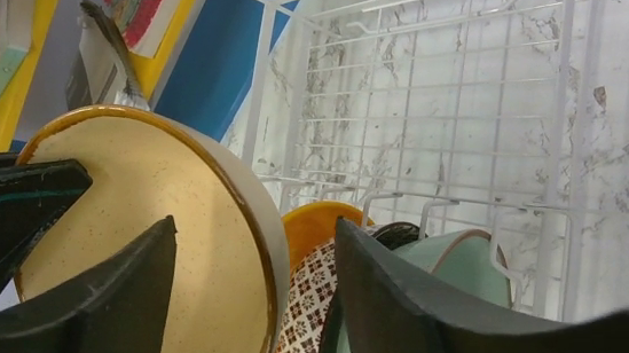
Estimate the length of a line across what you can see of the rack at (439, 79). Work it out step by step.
Actual span ≈ 28.3 cm
Edges: (244, 135), (591, 101)
Span in pixels = √((591 − 244)² + (135 − 101)²) = 349 px
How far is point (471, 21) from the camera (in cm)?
39.1
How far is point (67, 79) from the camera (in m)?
0.756
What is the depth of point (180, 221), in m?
0.167
